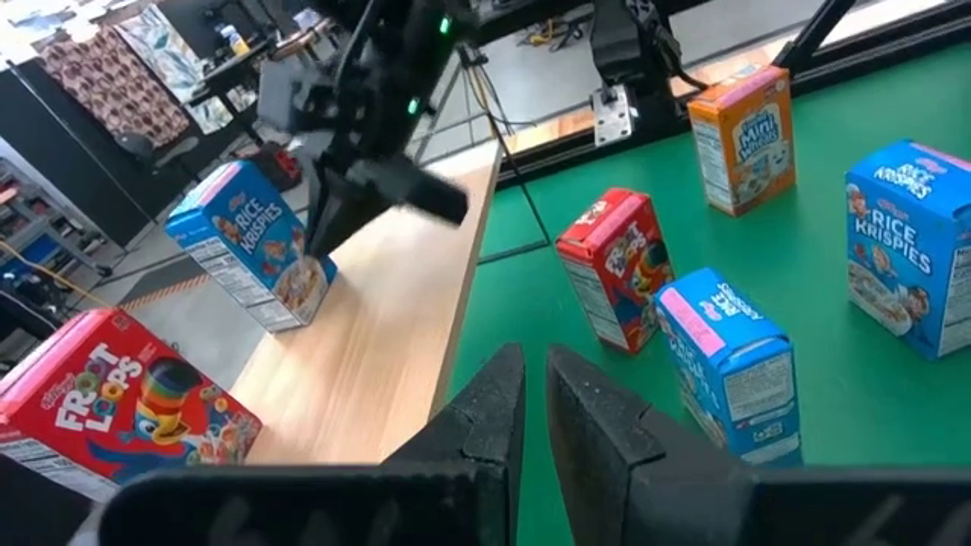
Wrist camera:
What's the camera's distance to the red cereal box seen at (x=116, y=414)?
Options: 255mm | 122mm
255mm

What gripper opening do I need for the orange cereal box seen at (x=739, y=112)?
Options: 18mm | 39mm | 84mm | 8mm
84mm

Set the gripper width for the blue cereal box seen at (x=234, y=225): how wide is it?
Options: 79mm | 112mm | 158mm
79mm

